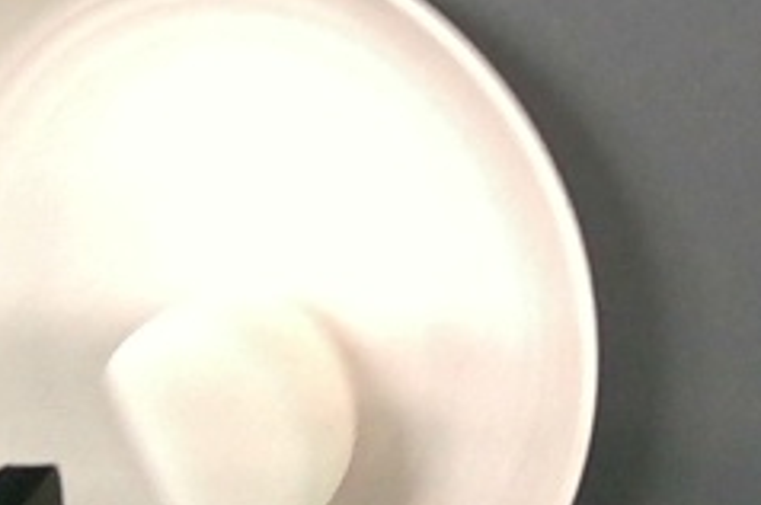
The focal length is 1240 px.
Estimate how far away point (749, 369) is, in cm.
28.5
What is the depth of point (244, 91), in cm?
30.8
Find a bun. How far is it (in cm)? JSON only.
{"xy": [228, 436], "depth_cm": 28.8}
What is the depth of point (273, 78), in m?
0.31
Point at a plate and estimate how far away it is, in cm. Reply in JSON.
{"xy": [414, 100], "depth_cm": 29.6}
